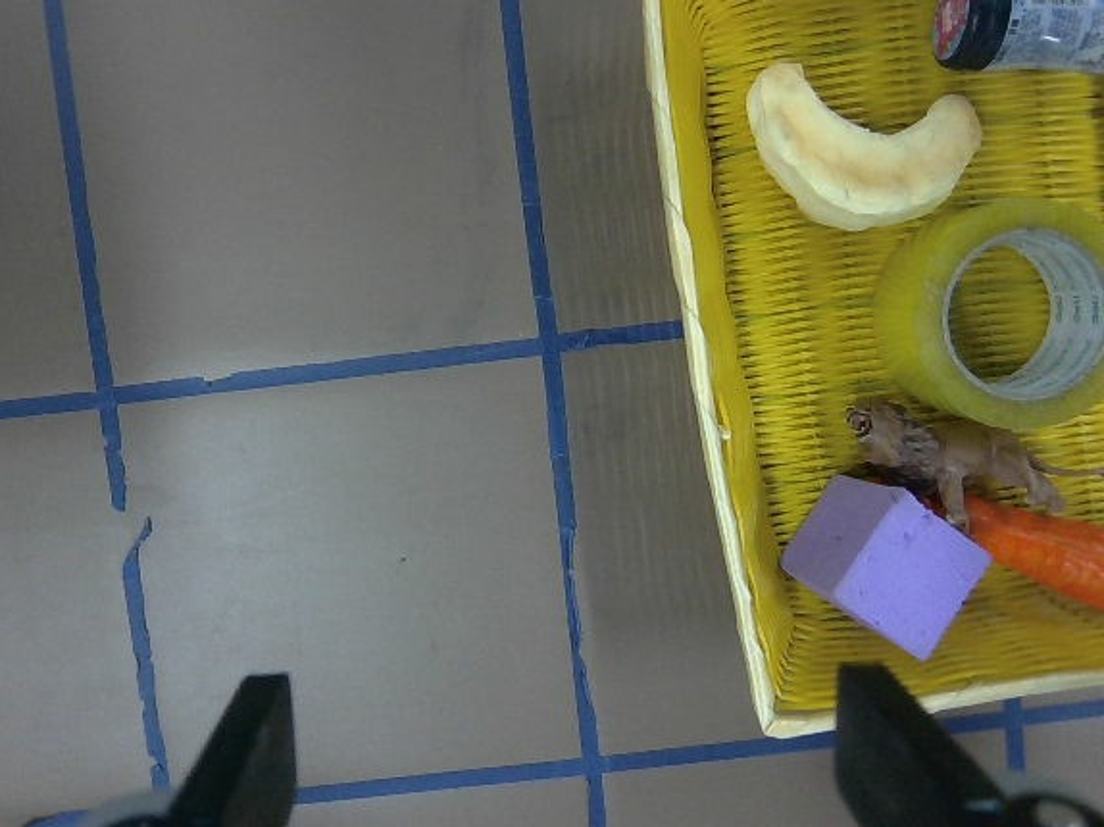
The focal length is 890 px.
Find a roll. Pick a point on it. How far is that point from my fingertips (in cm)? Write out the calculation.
Where the fingertips would meet: pixel (559, 689), depth: about 16.0 cm
Roll: pixel (1054, 385), depth: about 43.3 cm
Ahead = object depth - fingertip depth = 43.3 - 16.0 = 27.3 cm
Right of the fingertips: about 26.2 cm
Down from the fingertips: about -4.9 cm
Distance = sqrt(ahead^2 + right^2 + down^2) = sqrt(27.3^2 + 26.2^2 + (-4.9)^2) = 38.2 cm
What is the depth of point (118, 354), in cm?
48.5
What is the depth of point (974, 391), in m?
0.43
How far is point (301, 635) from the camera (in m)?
0.49
